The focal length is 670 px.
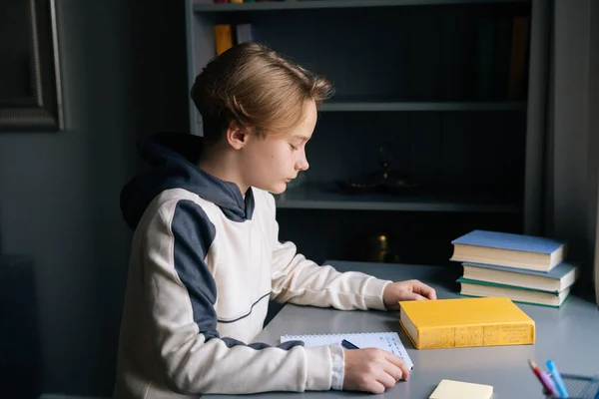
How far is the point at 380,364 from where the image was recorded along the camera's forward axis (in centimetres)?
105

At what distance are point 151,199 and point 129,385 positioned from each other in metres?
0.34

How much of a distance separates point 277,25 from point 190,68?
1.68 feet

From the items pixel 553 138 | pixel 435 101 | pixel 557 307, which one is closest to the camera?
pixel 557 307

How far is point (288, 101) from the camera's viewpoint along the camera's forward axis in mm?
1237

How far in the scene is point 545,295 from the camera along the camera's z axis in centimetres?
148

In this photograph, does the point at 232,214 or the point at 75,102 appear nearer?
the point at 232,214

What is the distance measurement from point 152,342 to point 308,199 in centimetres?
109

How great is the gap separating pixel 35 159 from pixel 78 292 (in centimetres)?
56

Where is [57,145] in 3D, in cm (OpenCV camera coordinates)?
(-94, -21, 262)

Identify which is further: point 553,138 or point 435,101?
point 435,101

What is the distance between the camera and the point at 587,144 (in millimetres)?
1790

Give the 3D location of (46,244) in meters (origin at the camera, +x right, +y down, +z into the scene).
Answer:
(-1.02, 0.18, 2.70)

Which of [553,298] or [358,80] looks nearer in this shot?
[553,298]

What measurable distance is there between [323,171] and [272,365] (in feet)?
5.03

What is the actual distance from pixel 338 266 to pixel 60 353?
4.88ft

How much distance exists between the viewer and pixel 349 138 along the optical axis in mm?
2492

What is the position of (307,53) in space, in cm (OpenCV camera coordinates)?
(3, -54, 247)

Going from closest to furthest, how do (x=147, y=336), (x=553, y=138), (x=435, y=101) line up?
(x=147, y=336) < (x=553, y=138) < (x=435, y=101)

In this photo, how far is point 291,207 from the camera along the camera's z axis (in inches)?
92.4

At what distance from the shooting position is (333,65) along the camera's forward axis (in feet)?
8.07

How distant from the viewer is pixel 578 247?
5.84ft

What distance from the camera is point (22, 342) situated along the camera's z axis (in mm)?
2723
